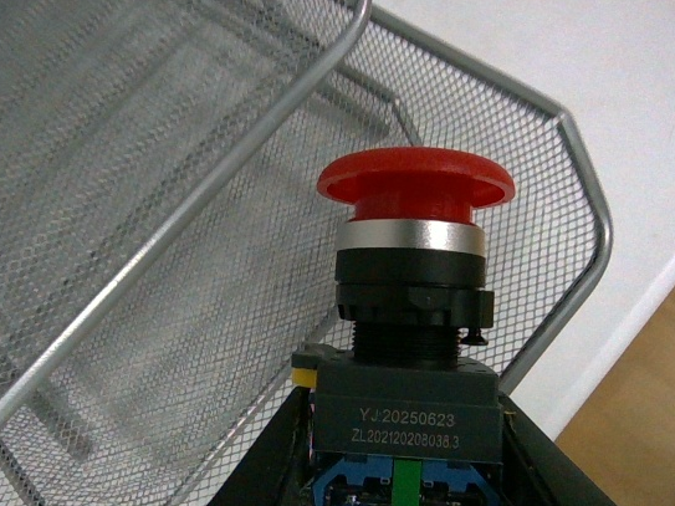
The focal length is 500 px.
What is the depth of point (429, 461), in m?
0.08
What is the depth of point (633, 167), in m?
0.24
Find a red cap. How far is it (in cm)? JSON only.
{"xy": [400, 183], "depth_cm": 8.5}
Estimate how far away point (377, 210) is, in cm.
8.6
